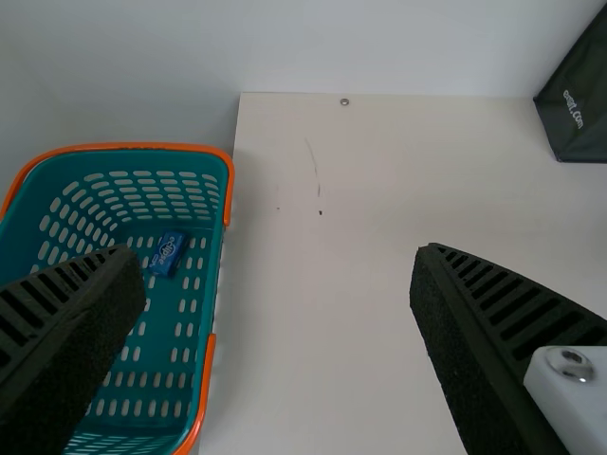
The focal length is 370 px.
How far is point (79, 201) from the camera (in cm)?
53.7
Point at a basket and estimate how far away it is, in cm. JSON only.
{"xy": [81, 199], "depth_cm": 54.0}
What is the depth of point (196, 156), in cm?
50.5
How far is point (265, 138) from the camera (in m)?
0.568
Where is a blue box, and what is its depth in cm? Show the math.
Position in the image: (165, 258)
Edges: (158, 274), (177, 231)
Span in pixels = sqrt((177 - 158)**2 + (274 - 231)**2) = 47 px
Real span ~ 7.7 cm
Depth = focal length * real span / span in pixels = 370 * 7.7 / 47 = 60.6 cm
